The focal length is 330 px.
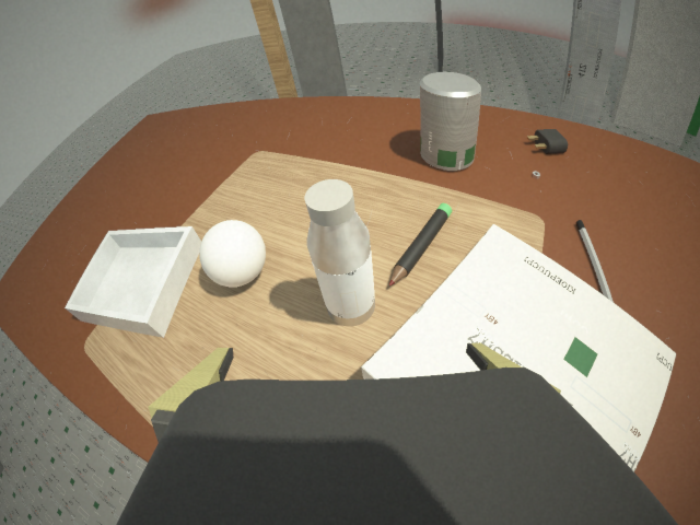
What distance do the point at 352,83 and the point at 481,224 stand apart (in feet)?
7.730

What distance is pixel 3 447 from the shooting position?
30.45 inches

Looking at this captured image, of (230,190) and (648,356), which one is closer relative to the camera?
(648,356)

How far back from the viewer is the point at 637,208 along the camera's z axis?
0.339 meters

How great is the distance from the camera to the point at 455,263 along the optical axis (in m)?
0.322

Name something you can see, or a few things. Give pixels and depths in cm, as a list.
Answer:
- ball (232, 253): 28.5 cm
- pencil (594, 260): 29.3 cm
- marker (420, 243): 32.2 cm
- box (538, 337): 23.3 cm
- can (448, 119): 34.7 cm
- tray (136, 279): 35.1 cm

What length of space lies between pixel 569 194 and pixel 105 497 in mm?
1473

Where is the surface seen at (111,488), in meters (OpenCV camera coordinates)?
(-0.792, 0.795, 0.752)

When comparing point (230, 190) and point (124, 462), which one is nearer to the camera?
point (230, 190)

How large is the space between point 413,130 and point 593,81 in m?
1.188

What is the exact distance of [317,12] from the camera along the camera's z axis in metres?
1.618

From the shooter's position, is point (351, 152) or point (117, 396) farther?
point (351, 152)

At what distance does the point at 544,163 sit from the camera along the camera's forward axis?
405 mm

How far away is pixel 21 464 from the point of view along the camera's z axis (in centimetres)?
74.4

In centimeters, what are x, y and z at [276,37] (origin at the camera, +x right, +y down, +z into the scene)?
(-31.5, -106.4, 130.6)

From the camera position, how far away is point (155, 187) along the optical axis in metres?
0.477

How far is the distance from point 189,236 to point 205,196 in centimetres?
11.3

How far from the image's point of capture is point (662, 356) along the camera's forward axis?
0.199m
